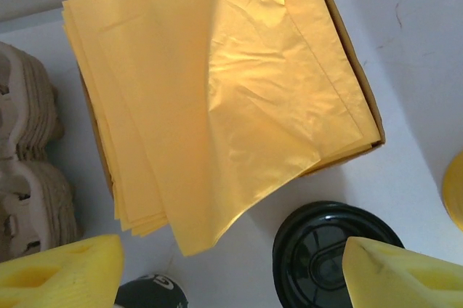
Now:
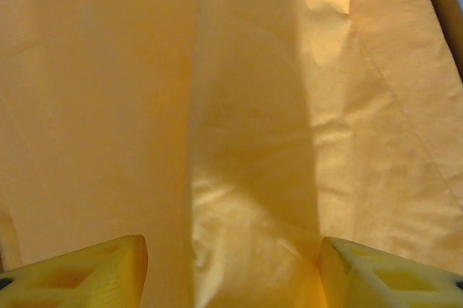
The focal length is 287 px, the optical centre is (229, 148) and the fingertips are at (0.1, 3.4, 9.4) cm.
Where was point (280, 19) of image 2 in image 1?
[247, 4]
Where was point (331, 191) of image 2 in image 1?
[275, 85]
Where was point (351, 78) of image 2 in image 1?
[285, 35]
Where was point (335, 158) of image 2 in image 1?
[277, 70]
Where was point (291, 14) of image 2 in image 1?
[252, 2]
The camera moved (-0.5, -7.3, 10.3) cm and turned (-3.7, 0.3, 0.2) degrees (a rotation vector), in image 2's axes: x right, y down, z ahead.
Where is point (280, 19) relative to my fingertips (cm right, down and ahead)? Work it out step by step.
Same point in image 1: (247, 4)
Lens distortion: small
With the camera's turn undone = (247, 4) rotated by (3.7, -0.3, -0.2) degrees = (246, -20)
Disparity in y = -20 - 19 = -39 px
Pixels from centre = -20 - 148 = -168 px
Depth = (focal length × move down - pixels from centre × move ahead) / disparity = (287 × (-7.3) - (-168) × 10.3) / (-39) = (-2095.1 - (-1730.4)) / (-39) = -364.7 / (-39) = 9.4 cm
Right of the camera = (x - centre x) × depth / focal length = (280 - 229) × 9.4 / 287 = 1.7 cm
Down from the camera = (y - centre y) × depth / focal length = (19 - 148) × 9.4 / 287 = -4.2 cm
From the fingertips = (right, down, depth) - fingertips = (1.7, -4.2, 9.4) - (0.1, 3.4, 9.4) = (1.6, -7.6, 0.0) cm
Is that point where the fingertips would close? no
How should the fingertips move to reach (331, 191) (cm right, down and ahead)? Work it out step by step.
Same point in image 1: (275, 85)
Lens distortion: small
With the camera's turn undone = (275, 85) rotated by (3.7, -0.3, -0.2) degrees = (274, 65)
Disparity in y = 65 - 191 = -126 px
Pixels from centre = 65 - 148 = -83 px
Depth = (focal length × move down - pixels from centre × move ahead) / disparity = (287 × (-7.3) - (-83) × 10.3) / (-126) = (-2095.1 - (-854.9)) / (-126) = -1240.2 / (-126) = 9.8 cm
Right of the camera = (x - centre x) × depth / focal length = (331 - 229) × 9.8 / 287 = 3.5 cm
Down from the camera = (y - centre y) × depth / focal length = (191 - 148) × 9.8 / 287 = 1.5 cm
From the fingertips = (right, down, depth) - fingertips = (3.5, 1.5, 9.8) - (0.1, 3.4, 9.4) = (3.4, -1.9, 0.4) cm
Is that point where the fingertips would close? maybe
